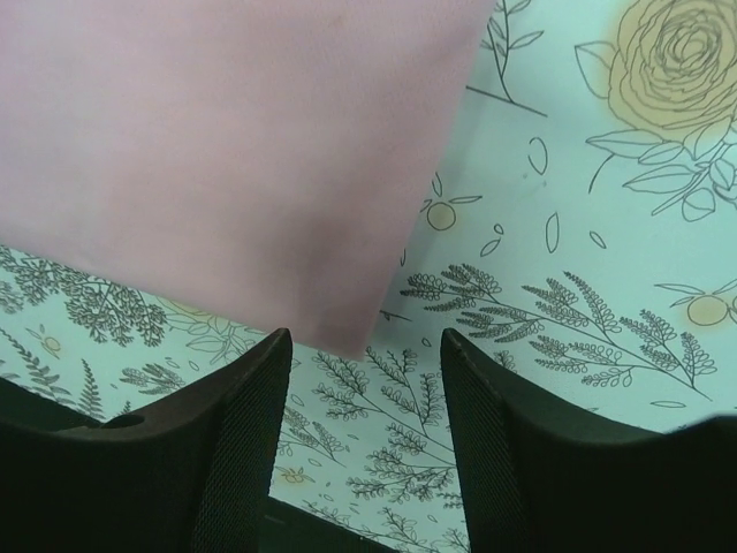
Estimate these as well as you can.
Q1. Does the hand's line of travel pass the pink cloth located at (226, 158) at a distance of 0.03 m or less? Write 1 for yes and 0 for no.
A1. 0

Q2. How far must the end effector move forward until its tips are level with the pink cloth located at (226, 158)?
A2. 4.2 cm.

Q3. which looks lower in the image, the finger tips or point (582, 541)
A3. Point (582, 541).

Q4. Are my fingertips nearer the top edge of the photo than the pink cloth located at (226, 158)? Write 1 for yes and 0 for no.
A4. 0.

